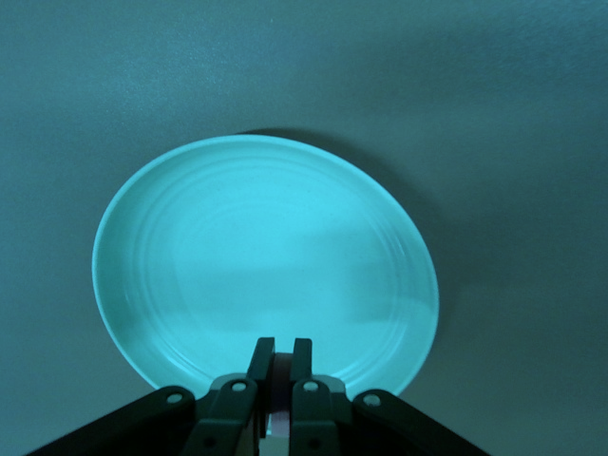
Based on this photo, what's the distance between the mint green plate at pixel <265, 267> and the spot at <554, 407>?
21.9cm
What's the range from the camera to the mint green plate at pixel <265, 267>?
22.4cm
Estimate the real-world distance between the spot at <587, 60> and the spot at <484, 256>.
10.6cm
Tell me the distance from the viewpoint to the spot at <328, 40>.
17.7cm
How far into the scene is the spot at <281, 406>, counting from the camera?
13.3cm
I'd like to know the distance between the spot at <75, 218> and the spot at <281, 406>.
18.5cm
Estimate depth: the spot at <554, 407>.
25.0cm
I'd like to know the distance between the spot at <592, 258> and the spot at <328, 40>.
18.7cm
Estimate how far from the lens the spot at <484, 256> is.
21.2cm
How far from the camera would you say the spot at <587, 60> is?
16.9cm
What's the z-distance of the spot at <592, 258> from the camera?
20.6cm
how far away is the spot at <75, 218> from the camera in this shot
23.3cm
